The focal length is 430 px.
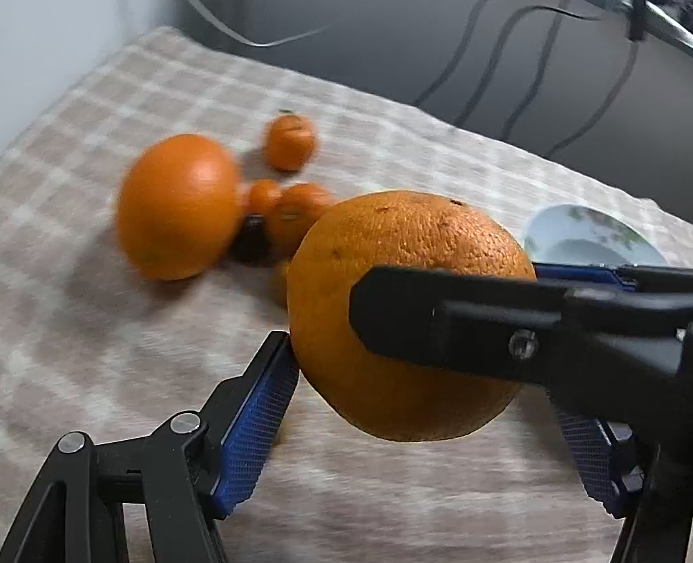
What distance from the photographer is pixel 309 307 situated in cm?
10.4

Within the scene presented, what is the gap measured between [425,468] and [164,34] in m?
0.408

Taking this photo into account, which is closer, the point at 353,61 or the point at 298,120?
the point at 298,120

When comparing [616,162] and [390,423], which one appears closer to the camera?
[390,423]

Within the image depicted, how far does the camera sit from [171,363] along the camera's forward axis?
181 mm

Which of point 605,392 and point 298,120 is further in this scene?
point 298,120

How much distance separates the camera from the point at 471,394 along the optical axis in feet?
0.309

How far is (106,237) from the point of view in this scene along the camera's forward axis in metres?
0.206

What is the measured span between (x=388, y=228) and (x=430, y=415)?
46 millimetres

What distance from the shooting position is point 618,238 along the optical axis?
283mm

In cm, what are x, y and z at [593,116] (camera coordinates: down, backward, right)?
(-20.9, -45.1, 31.6)

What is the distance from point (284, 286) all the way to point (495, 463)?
0.135 meters

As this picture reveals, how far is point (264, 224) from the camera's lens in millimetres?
218

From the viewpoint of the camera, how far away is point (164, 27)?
33.6 centimetres

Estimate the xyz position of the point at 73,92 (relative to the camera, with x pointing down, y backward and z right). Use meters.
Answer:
(-0.135, -0.261, -0.223)

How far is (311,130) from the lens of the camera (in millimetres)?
263

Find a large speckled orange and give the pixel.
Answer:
[407,257]

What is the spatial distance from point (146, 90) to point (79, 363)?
22.1 cm

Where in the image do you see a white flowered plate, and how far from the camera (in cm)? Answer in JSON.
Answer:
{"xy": [587, 237], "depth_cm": 28.1}
